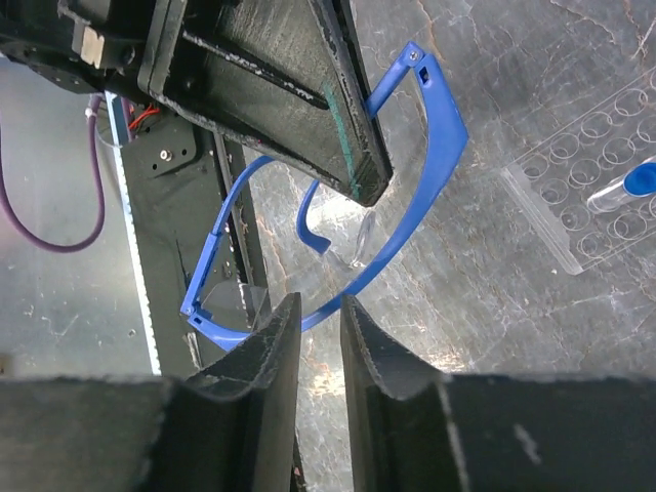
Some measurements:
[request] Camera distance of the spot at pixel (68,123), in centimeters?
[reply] about 46.7 cm
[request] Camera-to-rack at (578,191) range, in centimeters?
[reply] about 25.2 cm
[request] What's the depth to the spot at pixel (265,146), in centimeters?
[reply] about 13.8 cm
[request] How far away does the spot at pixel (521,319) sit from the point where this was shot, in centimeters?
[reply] about 26.7 cm
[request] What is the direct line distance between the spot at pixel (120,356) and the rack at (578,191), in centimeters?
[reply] about 44.2 cm
